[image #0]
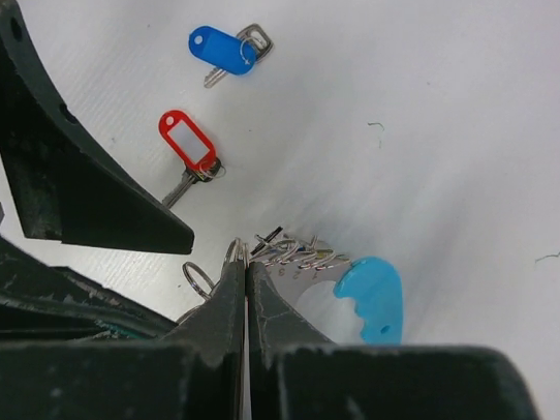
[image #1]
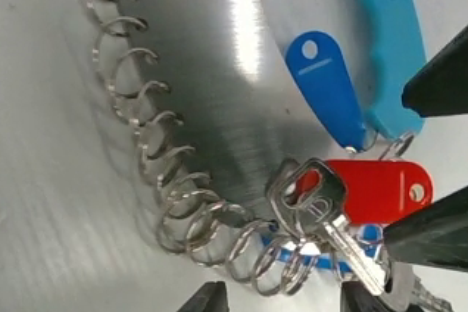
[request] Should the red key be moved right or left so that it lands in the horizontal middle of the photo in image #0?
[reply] right
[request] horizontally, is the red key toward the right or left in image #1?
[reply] right
